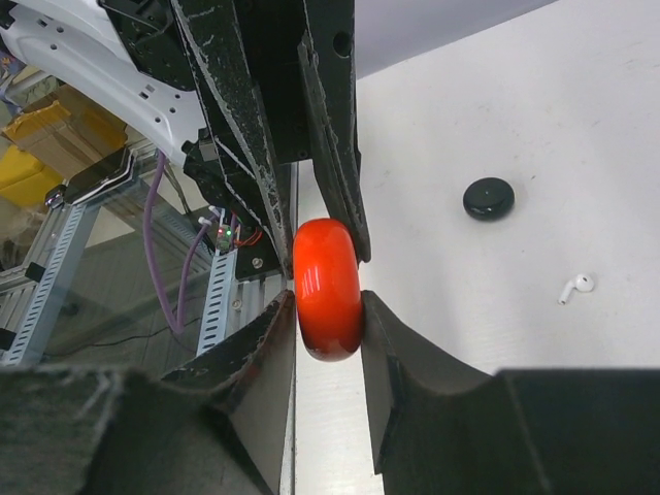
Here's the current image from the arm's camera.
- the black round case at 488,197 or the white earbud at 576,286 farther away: The black round case.
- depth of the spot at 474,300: 14.5 inches.
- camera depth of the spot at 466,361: 13.5 inches.
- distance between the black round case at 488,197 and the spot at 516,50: 10.3 inches.
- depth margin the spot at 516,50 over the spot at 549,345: 8.0 inches.
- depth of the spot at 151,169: 30.0 inches.
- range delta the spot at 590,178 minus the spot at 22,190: -73.5 inches.
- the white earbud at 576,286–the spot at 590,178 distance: 4.8 inches.
